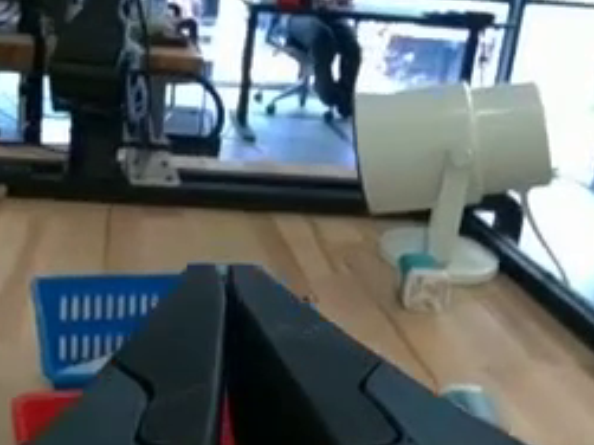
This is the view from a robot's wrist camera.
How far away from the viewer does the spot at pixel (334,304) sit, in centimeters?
It's roughly 61.3 cm from the lens.
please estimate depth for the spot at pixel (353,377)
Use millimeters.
It's about 74 mm away.
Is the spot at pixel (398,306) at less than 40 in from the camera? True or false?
True.
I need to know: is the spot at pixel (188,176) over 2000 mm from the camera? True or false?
False.
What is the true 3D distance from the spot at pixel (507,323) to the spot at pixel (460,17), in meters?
About 3.974 m, straight-line.
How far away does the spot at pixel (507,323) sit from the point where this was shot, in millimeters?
Approximately 625 mm.
